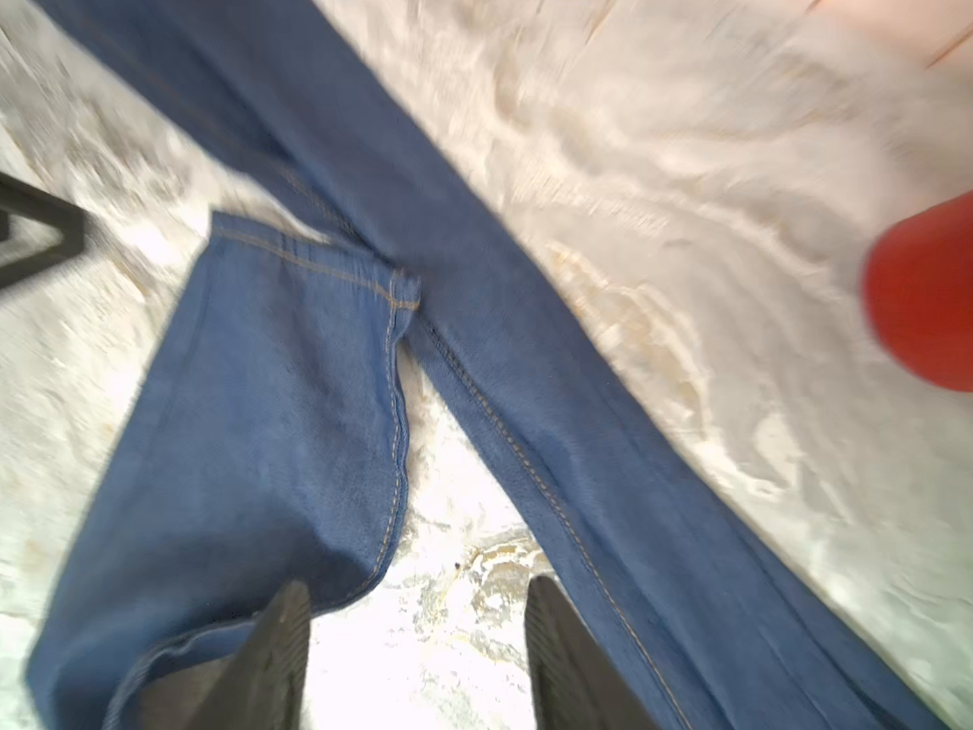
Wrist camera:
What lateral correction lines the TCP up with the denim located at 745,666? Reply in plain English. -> Probably 15.0 cm to the right.
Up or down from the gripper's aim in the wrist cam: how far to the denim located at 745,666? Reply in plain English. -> 13.5 cm down relative to the gripper axis.
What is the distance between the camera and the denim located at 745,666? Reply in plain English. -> Close to 21.6 cm.
